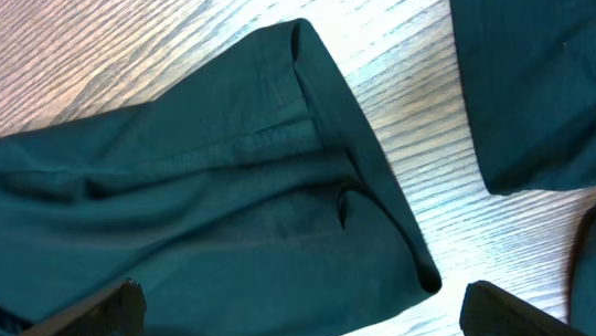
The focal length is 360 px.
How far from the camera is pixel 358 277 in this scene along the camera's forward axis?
276mm

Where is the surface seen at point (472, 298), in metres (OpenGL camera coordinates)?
(0.045, -0.033, -0.090)

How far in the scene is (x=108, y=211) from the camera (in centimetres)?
29.8

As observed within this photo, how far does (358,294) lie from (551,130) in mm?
175

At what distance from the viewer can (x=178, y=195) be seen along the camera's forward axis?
282 millimetres

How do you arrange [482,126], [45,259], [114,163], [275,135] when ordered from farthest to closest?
[45,259] → [114,163] → [275,135] → [482,126]

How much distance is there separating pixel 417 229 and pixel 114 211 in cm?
24.2

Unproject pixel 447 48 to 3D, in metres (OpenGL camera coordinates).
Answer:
(0.091, 0.073, -0.215)

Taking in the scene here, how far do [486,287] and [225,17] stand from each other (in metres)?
0.219

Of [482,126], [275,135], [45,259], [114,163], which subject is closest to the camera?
[482,126]

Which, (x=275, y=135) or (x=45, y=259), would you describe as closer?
(x=275, y=135)

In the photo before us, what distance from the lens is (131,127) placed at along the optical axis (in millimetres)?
271

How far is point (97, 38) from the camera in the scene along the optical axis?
259 millimetres

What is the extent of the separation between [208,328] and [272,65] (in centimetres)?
24.0

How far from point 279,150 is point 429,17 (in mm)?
128

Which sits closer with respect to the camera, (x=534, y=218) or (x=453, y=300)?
(x=534, y=218)

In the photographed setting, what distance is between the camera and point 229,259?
294mm

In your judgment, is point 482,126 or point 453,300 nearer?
point 482,126

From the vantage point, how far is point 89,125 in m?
0.281

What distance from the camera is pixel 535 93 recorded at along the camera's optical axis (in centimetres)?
21.1

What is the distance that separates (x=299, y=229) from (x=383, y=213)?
6.3cm

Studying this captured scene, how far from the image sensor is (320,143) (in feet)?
0.813

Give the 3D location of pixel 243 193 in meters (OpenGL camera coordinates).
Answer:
(-0.041, -0.019, -0.270)
